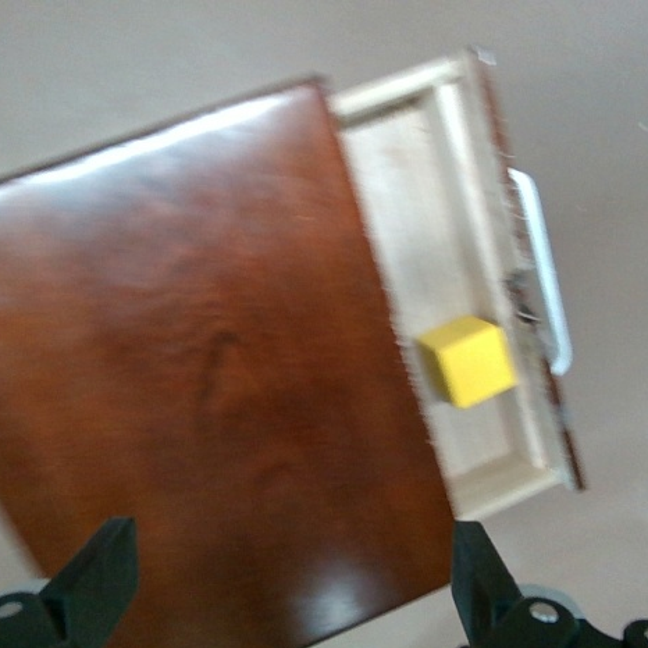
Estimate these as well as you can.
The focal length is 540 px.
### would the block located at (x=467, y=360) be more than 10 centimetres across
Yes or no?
no

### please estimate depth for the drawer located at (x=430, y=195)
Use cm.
40.9 centimetres

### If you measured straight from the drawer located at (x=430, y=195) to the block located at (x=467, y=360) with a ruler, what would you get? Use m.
0.128 metres

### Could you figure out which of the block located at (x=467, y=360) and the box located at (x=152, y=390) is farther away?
the block

